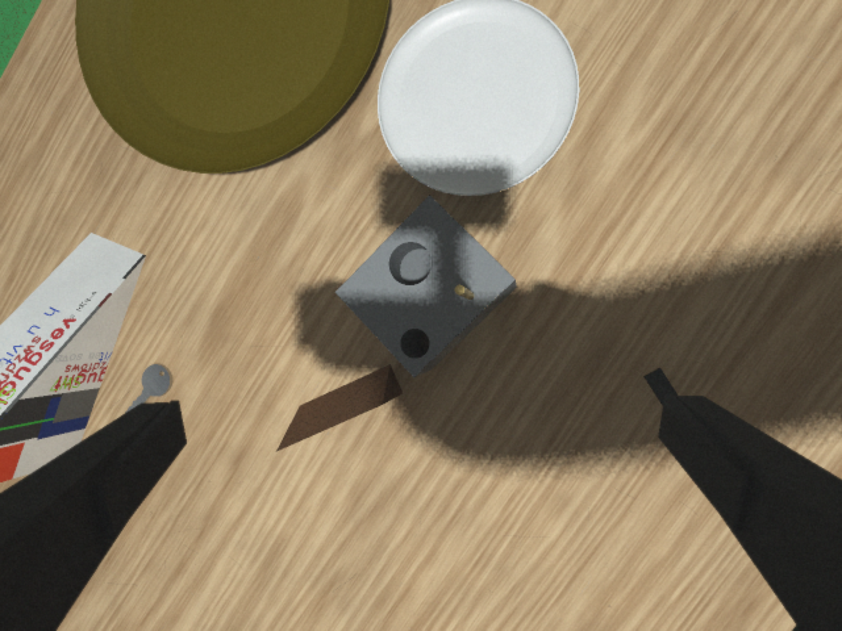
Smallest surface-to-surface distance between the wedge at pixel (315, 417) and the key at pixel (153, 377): 106 mm
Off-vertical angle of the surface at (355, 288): 90°
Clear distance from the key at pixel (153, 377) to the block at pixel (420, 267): 165 mm
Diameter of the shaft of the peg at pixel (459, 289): 5 mm
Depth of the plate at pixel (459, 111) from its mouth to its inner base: 8 mm
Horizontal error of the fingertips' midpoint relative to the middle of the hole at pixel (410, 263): 72 mm
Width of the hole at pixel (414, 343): 17 mm
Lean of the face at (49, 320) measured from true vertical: 59°
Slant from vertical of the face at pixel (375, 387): 22°
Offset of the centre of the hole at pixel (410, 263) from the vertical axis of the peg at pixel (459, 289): 40 mm
